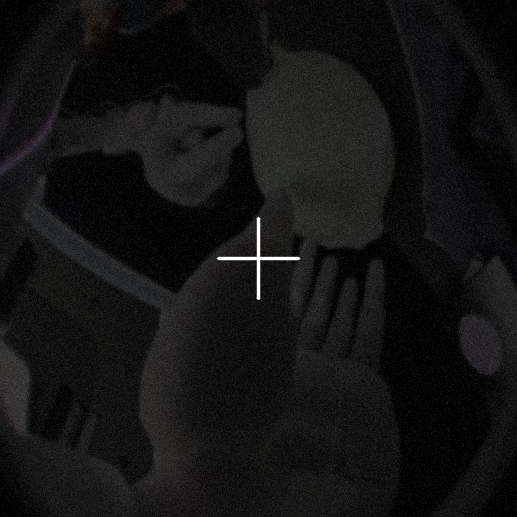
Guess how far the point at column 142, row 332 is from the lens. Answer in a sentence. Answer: The distance between the lens and the point at column 142, row 332 is 101.3 cm.
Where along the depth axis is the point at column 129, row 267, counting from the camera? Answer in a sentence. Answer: In camera coordinates, the point at column 129, row 267 has a depth of 110.1 cm.
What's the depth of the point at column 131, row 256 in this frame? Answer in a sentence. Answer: The point at column 131, row 256 has a depth from the camera of 110.3 cm.
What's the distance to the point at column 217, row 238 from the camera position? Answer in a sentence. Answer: The range from the camera to the point at column 217, row 238 is 133.2 cm.
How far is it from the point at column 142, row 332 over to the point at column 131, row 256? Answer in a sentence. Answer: The actual distance between the point at column 142, row 332 and the point at column 131, row 256 is close to 52.0 cm.
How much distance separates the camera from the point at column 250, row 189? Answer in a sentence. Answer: The image puts the point at column 250, row 189 at a depth of 116.7 cm.
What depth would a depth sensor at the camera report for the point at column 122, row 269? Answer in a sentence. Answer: The point at column 122, row 269 is at a depth of 100.4 cm.
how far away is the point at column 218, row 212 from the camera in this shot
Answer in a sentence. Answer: The point at column 218, row 212 is at a depth of 124.3 cm.
